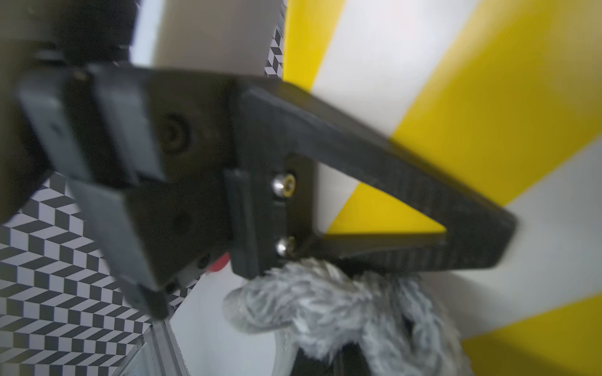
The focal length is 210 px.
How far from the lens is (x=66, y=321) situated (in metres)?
0.399

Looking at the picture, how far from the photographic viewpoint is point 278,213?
0.221 feet

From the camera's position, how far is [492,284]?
65 mm

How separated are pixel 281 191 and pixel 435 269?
2.06 inches

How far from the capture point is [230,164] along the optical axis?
6.4 centimetres

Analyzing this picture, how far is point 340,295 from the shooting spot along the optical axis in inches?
2.44

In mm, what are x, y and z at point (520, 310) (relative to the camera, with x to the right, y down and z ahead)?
(65, 34, 65)

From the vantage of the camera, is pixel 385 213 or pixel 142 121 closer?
pixel 142 121

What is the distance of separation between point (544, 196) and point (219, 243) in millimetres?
92

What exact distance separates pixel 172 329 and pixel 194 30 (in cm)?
57.3

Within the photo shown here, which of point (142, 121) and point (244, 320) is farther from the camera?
point (244, 320)

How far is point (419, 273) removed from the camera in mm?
73

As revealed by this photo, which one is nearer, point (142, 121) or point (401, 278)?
point (142, 121)

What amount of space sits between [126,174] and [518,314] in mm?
119

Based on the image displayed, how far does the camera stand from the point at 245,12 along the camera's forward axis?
71 mm

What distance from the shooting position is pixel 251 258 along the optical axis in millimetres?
74

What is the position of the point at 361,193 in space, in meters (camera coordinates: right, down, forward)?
(0.016, 0.000, 0.068)
